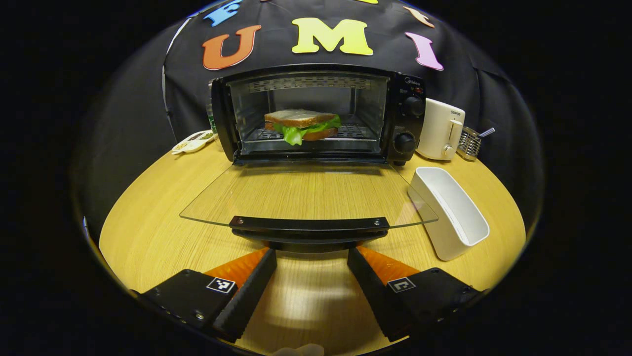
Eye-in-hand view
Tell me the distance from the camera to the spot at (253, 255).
About 11.4 centimeters
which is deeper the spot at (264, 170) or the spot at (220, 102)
The spot at (264, 170)
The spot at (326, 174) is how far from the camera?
About 25.2 centimeters
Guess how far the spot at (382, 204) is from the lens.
About 18.9 centimeters
